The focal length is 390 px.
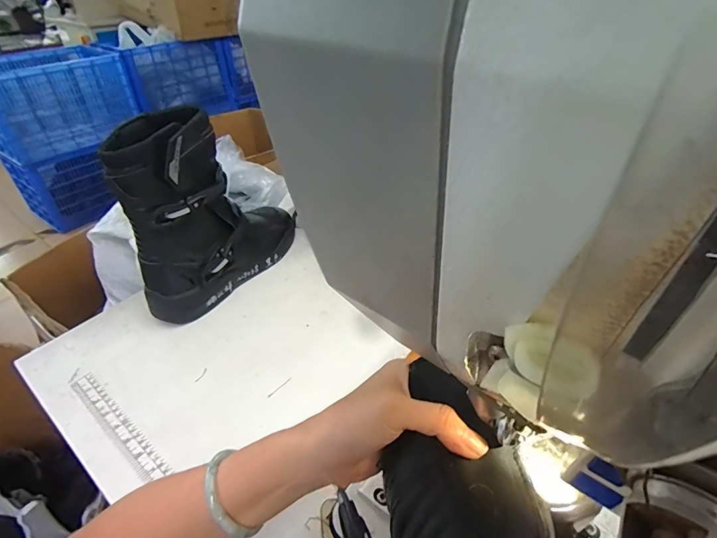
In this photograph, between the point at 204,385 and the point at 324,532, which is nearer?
the point at 324,532

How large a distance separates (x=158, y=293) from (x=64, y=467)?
0.645 m

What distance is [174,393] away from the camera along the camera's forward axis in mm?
496

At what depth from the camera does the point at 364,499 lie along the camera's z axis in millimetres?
384

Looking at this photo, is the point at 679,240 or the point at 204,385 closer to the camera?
the point at 679,240

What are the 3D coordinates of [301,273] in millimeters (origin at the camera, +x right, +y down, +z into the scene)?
(-99, 9, 677)

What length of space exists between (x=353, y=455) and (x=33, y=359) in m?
0.536

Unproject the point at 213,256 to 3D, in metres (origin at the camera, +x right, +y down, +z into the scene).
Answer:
(-0.213, -0.019, 0.570)

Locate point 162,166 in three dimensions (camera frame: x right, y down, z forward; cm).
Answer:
(-23.5, -12.3, 46.5)

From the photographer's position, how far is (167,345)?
0.553 m

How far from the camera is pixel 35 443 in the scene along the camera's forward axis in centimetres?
103.6

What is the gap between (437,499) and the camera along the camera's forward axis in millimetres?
221

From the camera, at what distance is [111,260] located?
911mm

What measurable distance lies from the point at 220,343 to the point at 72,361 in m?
0.199

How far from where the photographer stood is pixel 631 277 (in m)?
0.077

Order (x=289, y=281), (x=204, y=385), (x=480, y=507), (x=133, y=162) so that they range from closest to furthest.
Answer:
(x=480, y=507)
(x=133, y=162)
(x=204, y=385)
(x=289, y=281)

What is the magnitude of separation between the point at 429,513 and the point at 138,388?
1.410 ft

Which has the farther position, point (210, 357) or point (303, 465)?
point (210, 357)

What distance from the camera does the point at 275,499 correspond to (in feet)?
0.888

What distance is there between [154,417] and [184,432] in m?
0.044

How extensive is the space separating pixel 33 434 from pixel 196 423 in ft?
2.939

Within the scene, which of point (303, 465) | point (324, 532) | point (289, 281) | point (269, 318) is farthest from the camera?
point (289, 281)

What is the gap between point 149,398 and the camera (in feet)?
1.611
